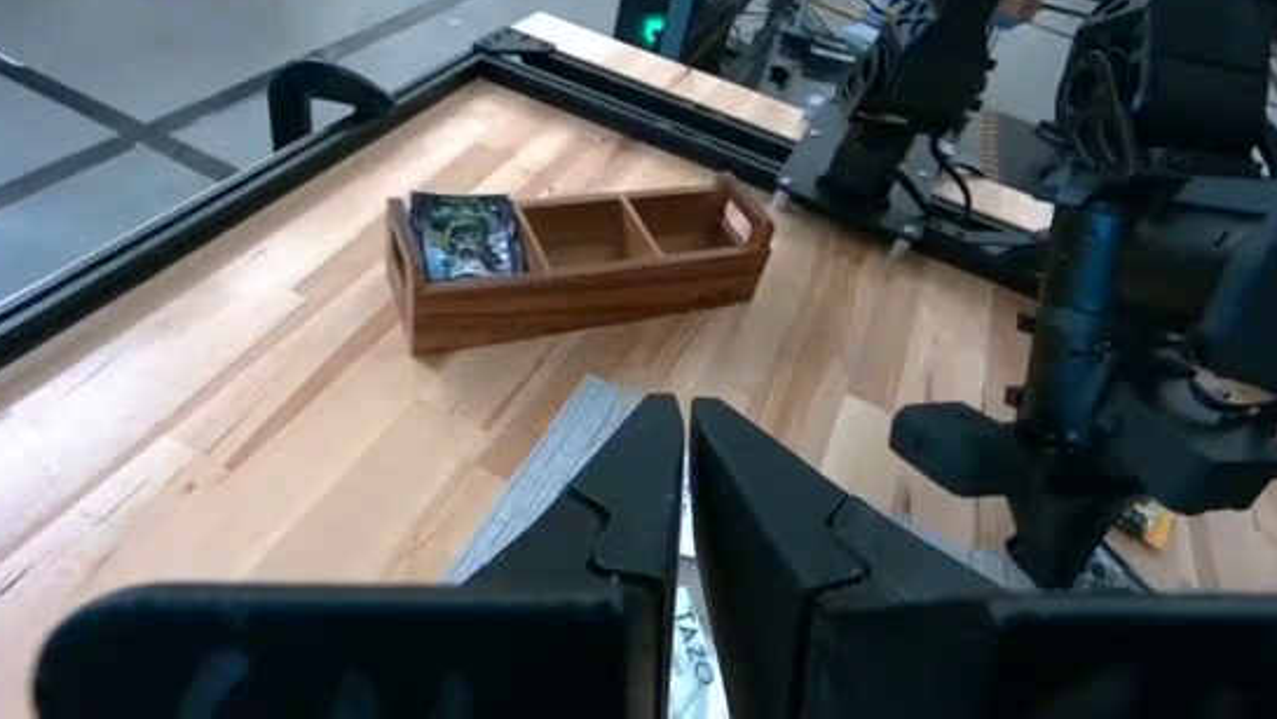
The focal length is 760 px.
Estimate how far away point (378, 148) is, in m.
0.613
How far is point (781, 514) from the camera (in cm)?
7.1
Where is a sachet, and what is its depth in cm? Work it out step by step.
Location: (460, 240)
Edge pixels: (415, 239), (518, 229)
Apparent size = sqrt((518 - 415)^2 + (239 - 229)^2) = 103 px
True size ≈ 6.4 cm
Distance from the camera = focal length * true size / apparent size = 760 * 6.4 / 103 = 47.2 cm
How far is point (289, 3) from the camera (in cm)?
284.7
